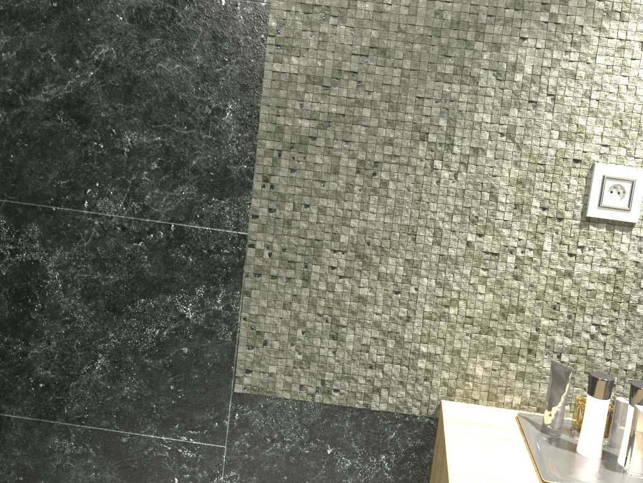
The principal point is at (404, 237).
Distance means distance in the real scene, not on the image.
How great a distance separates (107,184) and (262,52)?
1.65ft

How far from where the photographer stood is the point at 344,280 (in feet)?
4.43

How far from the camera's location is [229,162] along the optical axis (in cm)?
134

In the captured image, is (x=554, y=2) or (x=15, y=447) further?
(x=15, y=447)

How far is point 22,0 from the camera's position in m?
1.32

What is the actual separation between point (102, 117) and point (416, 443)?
1.11m

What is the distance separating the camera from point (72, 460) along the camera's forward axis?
4.65ft

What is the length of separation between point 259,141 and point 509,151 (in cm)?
60

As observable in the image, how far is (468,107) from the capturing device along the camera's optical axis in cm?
130

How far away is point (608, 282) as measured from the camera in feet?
4.36

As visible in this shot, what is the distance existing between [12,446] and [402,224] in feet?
3.81

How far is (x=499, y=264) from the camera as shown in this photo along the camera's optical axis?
4.37 ft

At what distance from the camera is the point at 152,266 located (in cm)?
137

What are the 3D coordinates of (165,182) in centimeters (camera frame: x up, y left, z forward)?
(14, 58, 135)

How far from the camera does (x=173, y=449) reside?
1405 mm

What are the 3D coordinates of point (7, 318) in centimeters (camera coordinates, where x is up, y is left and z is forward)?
(-21, 100, 139)

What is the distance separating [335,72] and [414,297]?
22.6 inches

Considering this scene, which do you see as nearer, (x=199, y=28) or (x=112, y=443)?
(x=199, y=28)

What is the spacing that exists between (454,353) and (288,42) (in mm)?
849

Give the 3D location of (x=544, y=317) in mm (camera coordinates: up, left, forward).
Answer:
(-197, -343, 1343)

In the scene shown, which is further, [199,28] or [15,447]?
[15,447]
